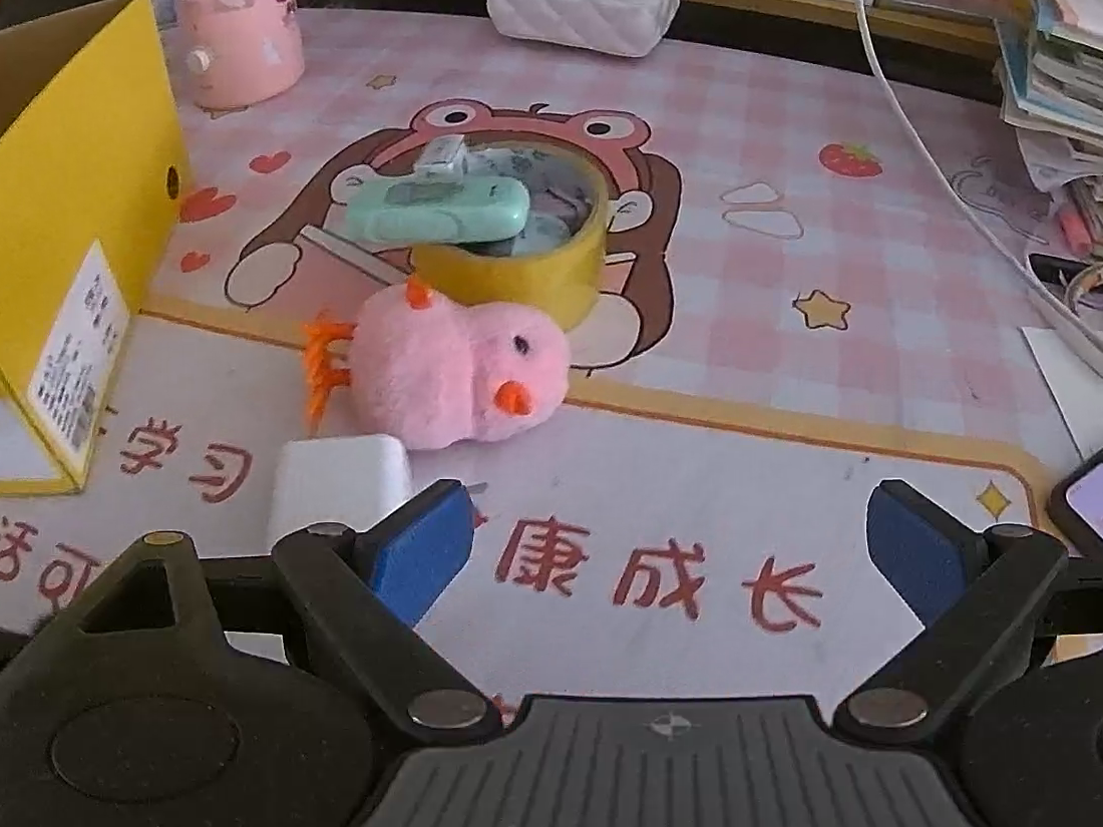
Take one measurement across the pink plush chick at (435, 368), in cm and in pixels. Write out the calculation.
True size ≈ 4.8 cm
Edges: (416, 449), (452, 300)
Size in pixels = √((452 - 416)² + (449 - 300)²) = 153 px
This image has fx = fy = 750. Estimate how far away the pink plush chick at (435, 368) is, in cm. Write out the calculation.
Depth = focal length × true size / size in pixels = 750 × 4.8 / 153 = 23.5 cm
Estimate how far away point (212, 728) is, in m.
0.05
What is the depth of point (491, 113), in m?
0.42
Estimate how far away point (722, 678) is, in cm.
19.3
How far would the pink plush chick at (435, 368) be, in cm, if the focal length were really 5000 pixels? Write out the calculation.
Depth = focal length × true size / size in pixels = 5000 × 4.8 / 153 = 156.9 cm
